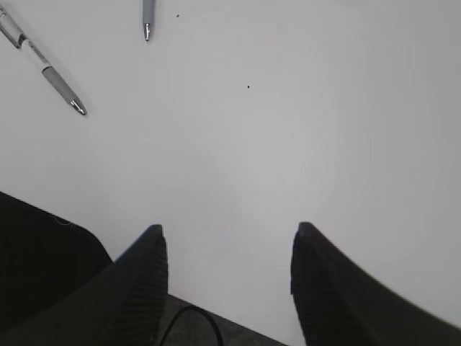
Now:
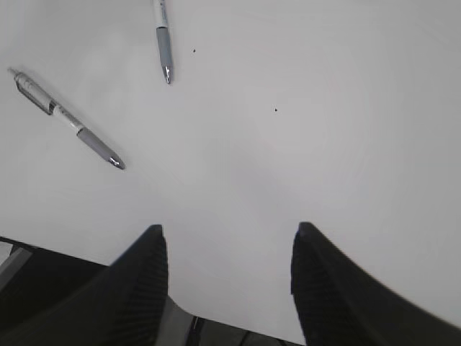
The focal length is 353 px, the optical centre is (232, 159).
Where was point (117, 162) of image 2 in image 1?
[79, 106]
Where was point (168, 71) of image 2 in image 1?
[148, 28]
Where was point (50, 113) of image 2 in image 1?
[19, 46]
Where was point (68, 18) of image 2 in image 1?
out of view
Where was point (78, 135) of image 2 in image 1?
[43, 72]
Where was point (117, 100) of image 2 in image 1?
[91, 47]
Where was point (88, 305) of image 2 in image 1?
on the gripper
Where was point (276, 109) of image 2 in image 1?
[250, 87]
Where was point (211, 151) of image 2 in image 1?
[178, 113]
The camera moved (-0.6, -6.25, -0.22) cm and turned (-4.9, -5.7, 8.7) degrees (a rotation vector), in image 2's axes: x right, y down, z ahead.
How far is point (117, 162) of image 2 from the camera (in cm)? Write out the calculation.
Match in image 1: (79, 106)
Lens distortion: small
Corrected for the turn = (79, 106) rotated by (4.9, 5.7, -8.7) degrees = (109, 98)
Disparity in y = 98 − 162 = -64 px
Pixels from centre = 98 − 159 = -61 px
Depth = (focal length × move down − pixels from centre × move ahead) / disparity = (353 × (-6.25) − (-61) × (-0.22)) / (-64) = (-2206.25 − 13.42) / (-64) = -2219.67 / (-64) = 34.7 cm
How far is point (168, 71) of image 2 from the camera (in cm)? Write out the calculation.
Match in image 1: (148, 28)
Lens distortion: small
Corrected for the turn = (148, 28) rotated by (4.9, 5.7, -8.7) degrees = (161, 8)
Disparity in y = 8 − 71 = -63 px
Pixels from centre = 8 − 159 = -151 px
Depth = (focal length × move down − pixels from centre × move ahead) / disparity = (353 × (-6.25) − (-151) × (-0.22)) / (-63) = (-2206.25 − 33.22) / (-63) = -2239.47 / (-63) = 35.5 cm
